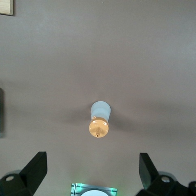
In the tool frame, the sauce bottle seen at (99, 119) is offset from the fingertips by 3 millimetres right, 11 millimetres up and 111 millimetres forward.
